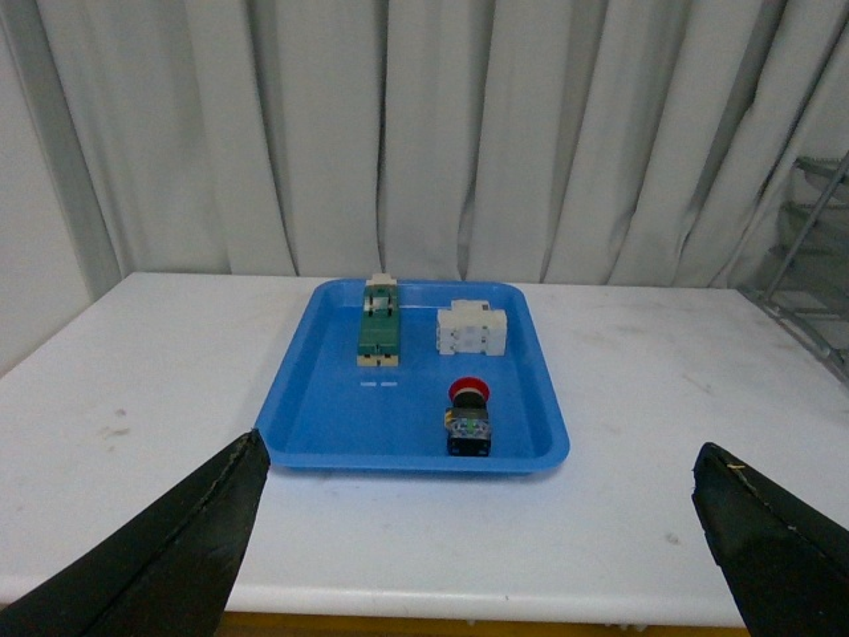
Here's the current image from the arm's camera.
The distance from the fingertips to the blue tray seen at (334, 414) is 419 mm.
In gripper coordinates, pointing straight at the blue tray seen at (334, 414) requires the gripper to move down.
